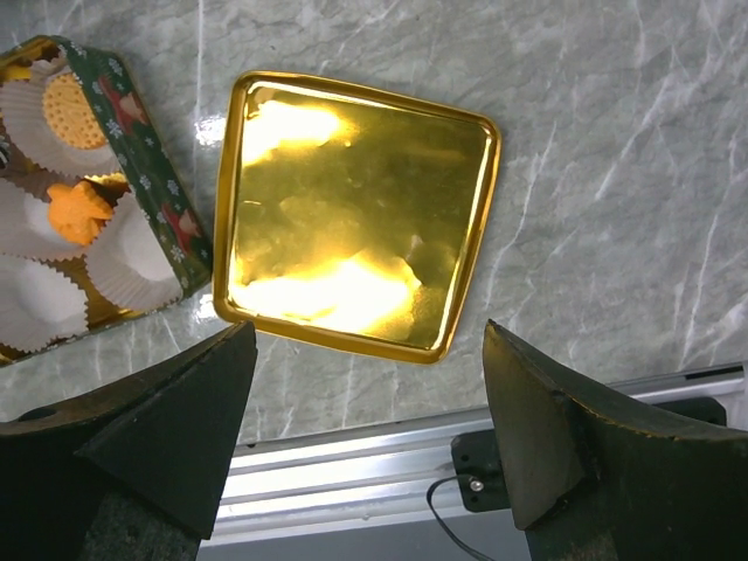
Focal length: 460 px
- I need the distance between the fingertips and the gold lid at (357, 187). Measure in meters.
- The gold lid at (357, 187) sits 0.181 m from the gripper's fingertips.
